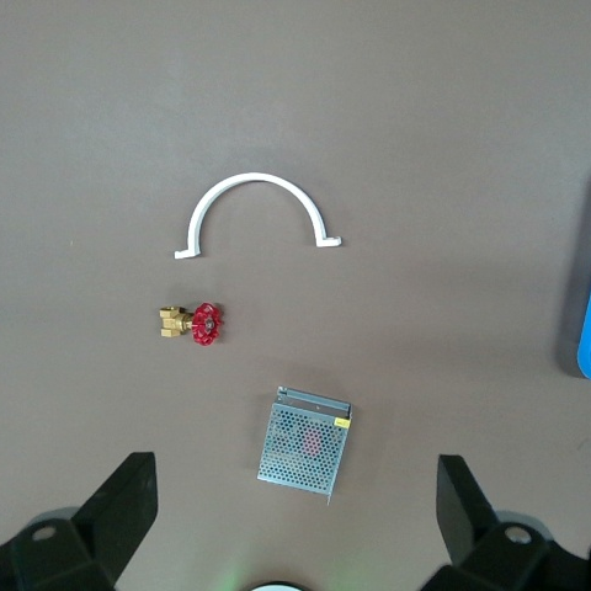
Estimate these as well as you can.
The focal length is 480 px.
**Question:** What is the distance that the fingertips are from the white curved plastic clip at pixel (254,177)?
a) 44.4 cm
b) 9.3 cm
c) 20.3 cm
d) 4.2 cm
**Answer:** a

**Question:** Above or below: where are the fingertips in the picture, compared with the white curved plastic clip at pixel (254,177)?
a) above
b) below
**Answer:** b

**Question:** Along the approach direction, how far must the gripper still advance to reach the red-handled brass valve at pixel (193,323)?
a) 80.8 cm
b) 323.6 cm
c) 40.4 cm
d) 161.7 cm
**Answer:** c

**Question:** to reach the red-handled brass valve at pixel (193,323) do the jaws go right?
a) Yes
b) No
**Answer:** b

